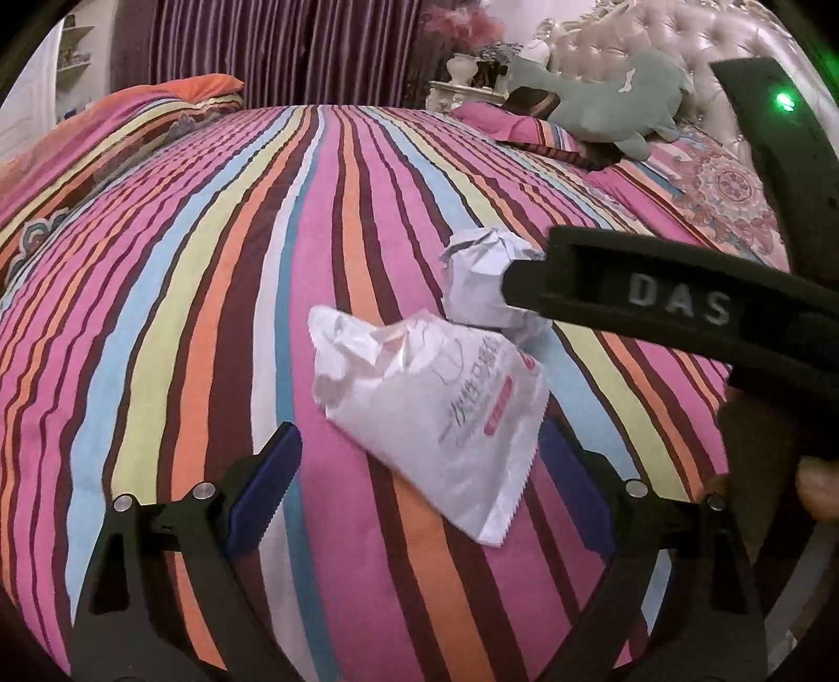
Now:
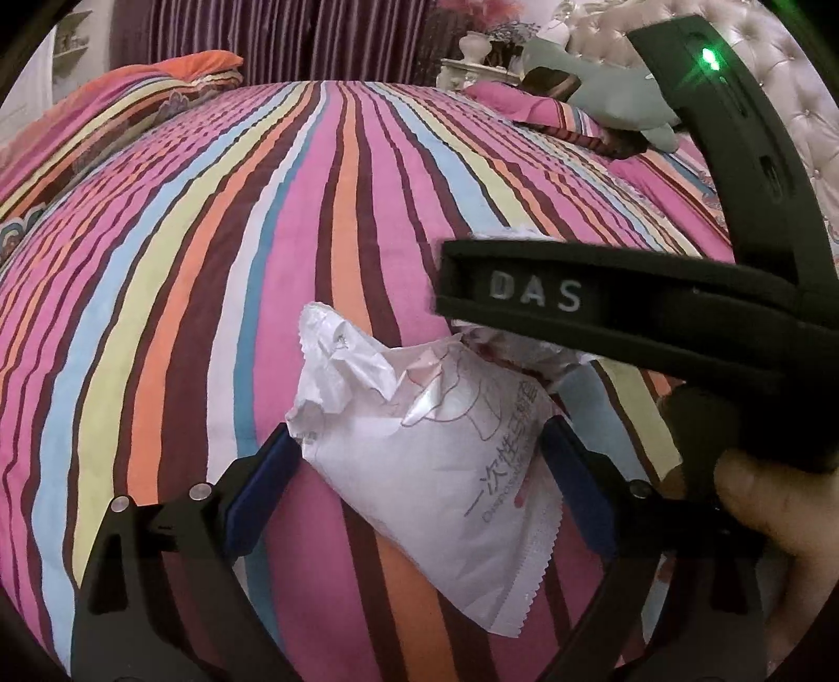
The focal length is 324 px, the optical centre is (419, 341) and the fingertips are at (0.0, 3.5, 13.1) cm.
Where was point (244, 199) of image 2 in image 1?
[268, 207]
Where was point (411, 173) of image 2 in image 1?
[403, 187]
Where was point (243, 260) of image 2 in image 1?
[273, 251]
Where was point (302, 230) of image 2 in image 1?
[319, 229]
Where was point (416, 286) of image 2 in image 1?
[409, 269]
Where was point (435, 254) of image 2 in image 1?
[424, 248]
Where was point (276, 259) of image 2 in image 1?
[301, 251]
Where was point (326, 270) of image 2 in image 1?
[340, 258]
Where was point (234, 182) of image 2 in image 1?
[256, 194]
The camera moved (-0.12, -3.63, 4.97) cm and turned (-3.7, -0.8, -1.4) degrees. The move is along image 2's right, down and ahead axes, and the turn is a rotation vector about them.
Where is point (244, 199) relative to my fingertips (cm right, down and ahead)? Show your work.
In image 1: (268, 207)
Lens distortion: too large to triangulate
Depth by eye ≈ 19.9 cm
Right of the camera ≈ -13.1 cm
Down from the camera ≈ -10.6 cm
From the fingertips = (right, down, depth) - fingertips = (-13.1, -10.6, 19.9) - (0.0, 3.5, 13.1) = (-13.1, -14.1, 6.8) cm
Between the fingers? no
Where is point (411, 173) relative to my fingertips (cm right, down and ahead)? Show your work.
In image 1: (403, 187)
Lens distortion: too large to triangulate
Depth by eye ≈ 26.7 cm
Right of the camera ≈ -0.8 cm
Down from the camera ≈ -15.4 cm
From the fingertips = (right, down, depth) - fingertips = (-0.8, -15.4, 26.7) - (0.0, 3.5, 13.1) = (-0.8, -18.9, 13.6) cm
Between the fingers? no
